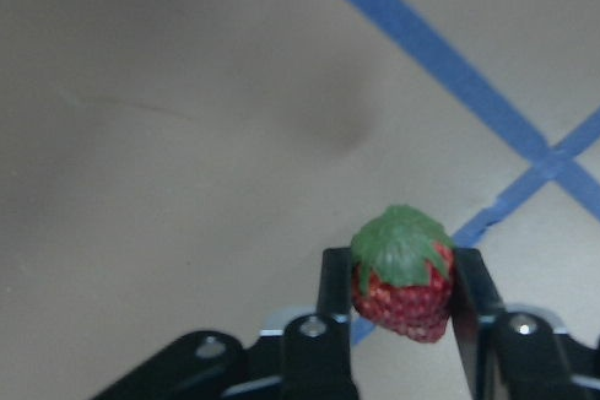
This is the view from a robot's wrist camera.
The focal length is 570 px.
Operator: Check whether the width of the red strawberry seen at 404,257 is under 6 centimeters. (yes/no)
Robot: Yes.
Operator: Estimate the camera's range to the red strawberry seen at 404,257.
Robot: In this image, the depth of the red strawberry seen at 404,257 is roughly 14.0 centimeters.
